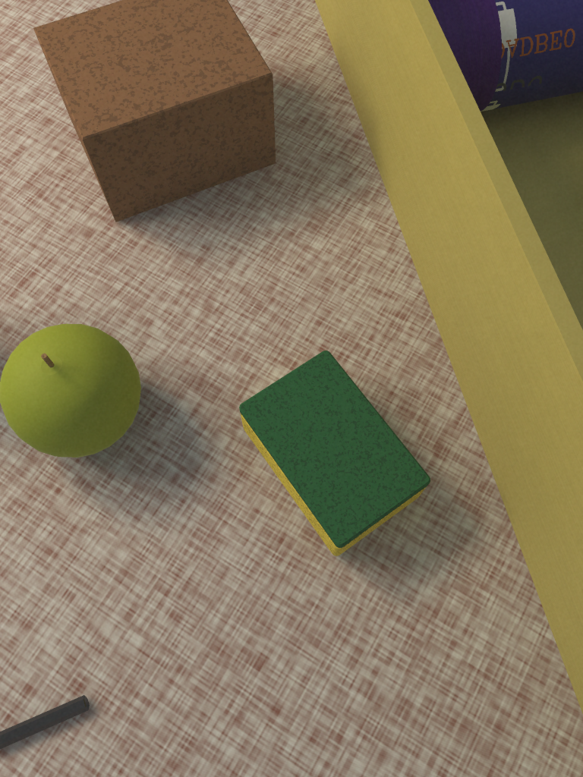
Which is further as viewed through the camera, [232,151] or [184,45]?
[232,151]

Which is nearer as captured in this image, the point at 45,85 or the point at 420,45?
the point at 420,45

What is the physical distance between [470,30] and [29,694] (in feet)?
1.375

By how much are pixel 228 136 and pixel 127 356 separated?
15.2cm

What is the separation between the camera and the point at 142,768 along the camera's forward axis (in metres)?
0.298

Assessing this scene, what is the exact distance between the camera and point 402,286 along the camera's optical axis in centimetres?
39.4

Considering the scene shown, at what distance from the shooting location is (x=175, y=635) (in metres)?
0.319

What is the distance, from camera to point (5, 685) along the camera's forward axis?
0.311 m

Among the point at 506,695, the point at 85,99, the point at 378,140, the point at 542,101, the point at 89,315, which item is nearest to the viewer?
the point at 506,695

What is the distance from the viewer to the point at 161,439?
35.7 cm

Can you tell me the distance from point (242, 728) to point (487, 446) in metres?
0.184

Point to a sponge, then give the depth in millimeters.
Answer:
(332, 451), 319 millimeters

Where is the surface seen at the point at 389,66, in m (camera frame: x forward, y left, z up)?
(0.363, -0.054, 0.178)

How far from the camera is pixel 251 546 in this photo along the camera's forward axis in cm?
33.5

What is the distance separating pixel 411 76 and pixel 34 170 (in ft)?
0.810

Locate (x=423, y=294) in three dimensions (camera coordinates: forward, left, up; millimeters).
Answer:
(391, -79, 56)

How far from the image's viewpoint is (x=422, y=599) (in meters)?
0.326

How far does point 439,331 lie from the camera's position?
1.253 ft
